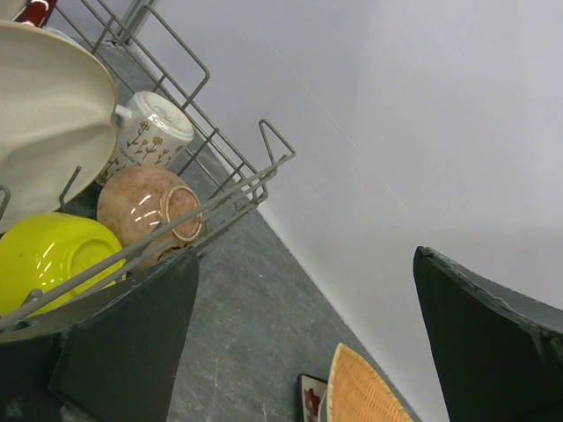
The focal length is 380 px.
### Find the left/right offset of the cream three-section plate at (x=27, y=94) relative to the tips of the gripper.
9.0 inches to the left

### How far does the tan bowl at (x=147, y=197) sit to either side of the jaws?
6.7 inches to the left

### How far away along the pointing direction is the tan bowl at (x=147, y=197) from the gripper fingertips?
7.3 inches

